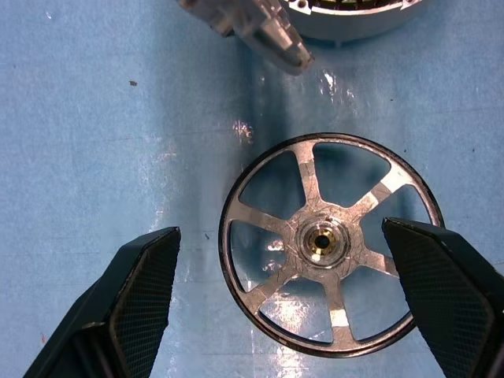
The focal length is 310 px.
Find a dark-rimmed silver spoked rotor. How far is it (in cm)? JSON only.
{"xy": [324, 247], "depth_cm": 10.9}
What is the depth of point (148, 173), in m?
0.140
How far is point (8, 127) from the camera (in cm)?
14.8
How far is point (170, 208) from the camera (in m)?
0.140
